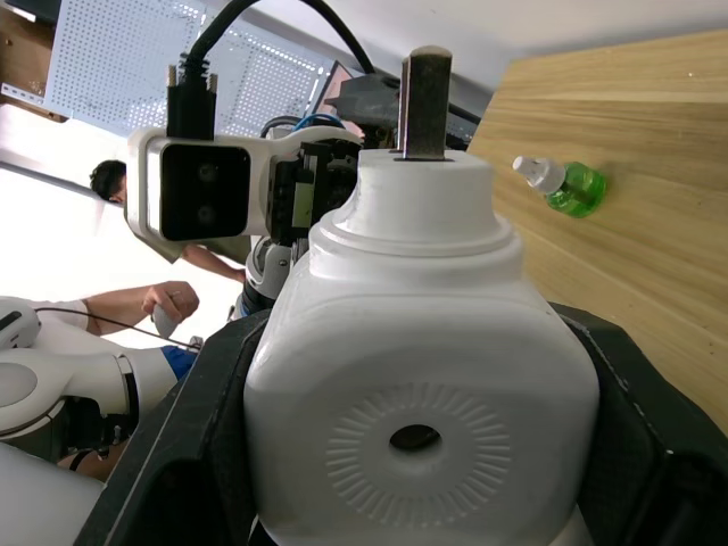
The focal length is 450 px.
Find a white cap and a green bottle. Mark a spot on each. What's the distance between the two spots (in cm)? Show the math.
White cap: pixel (544, 175), depth ≈ 36.2 cm
Green bottle: pixel (575, 188), depth ≈ 37.5 cm
Difference in the image plane ≈ 3.2 cm
Depth difference = 37.5 - 36.2 = 1.3 cm
Distance = sqrt(difference in the image plane^2 + depth difference^2) = sqrt(3.2^2 + 1.3^2) = 3.5 cm
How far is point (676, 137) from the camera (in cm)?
35.9
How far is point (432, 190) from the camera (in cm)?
6.5
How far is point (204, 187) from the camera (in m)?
0.179
